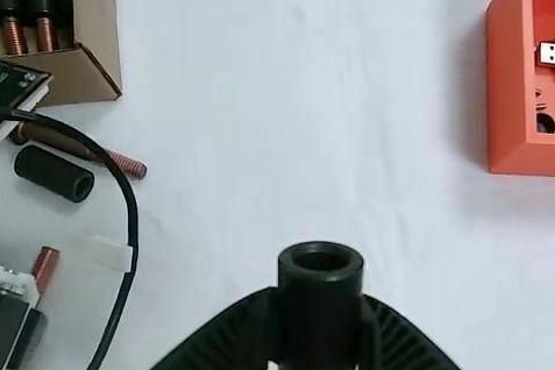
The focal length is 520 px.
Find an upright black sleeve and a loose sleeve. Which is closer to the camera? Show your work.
Upright black sleeve: at (319, 286), depth ≈ 12.4 cm
Loose sleeve: at (54, 173), depth ≈ 26.6 cm
Compare the depths: 12.4 < 26.6
Closer to the camera: upright black sleeve
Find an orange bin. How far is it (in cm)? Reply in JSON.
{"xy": [511, 92], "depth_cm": 26.5}
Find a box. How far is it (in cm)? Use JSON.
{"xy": [80, 65], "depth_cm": 25.5}
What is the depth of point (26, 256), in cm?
27.3
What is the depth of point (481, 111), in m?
0.299
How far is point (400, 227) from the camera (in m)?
0.284
